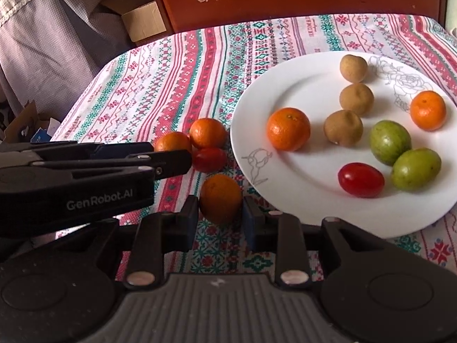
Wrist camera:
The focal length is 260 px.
(1) If this photo were printed on thin paper and viewed from the printed side, on which side would the tomato at column 362, row 180 be: left or right? Return JSON.
Solution: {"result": "right"}
(2) Would nudging the orange at column 287, row 128 rightward in the camera's view give it more room from the tomato at column 362, row 180? Return JSON.
Solution: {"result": "no"}
